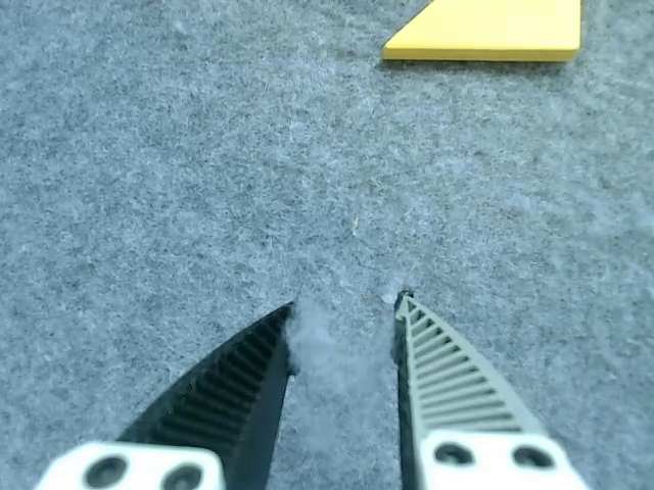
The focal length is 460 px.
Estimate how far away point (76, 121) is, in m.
0.186
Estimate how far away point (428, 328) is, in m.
0.119
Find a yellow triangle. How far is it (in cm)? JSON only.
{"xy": [491, 31], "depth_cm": 16.4}
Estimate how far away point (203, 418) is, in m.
0.089
